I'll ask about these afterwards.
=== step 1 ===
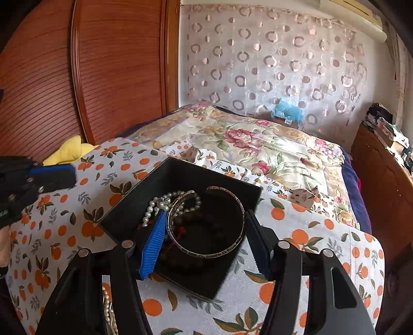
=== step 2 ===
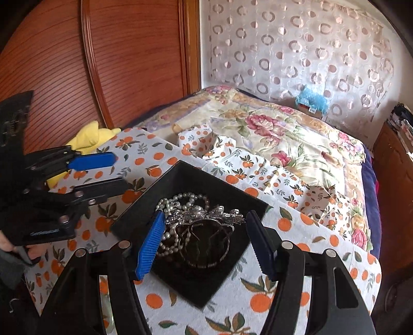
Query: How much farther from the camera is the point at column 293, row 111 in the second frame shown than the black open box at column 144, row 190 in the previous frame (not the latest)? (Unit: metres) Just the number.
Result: 0.831
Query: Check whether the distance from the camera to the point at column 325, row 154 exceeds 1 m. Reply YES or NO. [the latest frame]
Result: NO
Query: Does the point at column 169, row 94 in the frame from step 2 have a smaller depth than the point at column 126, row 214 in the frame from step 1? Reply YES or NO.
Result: NO
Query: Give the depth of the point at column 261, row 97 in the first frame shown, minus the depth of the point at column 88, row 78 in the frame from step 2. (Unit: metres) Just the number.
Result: 1.119
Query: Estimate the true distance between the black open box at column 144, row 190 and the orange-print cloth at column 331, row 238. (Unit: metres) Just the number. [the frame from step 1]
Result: 0.269
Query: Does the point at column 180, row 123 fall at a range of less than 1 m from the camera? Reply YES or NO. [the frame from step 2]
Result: YES
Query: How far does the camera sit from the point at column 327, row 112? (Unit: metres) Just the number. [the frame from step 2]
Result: 1.307
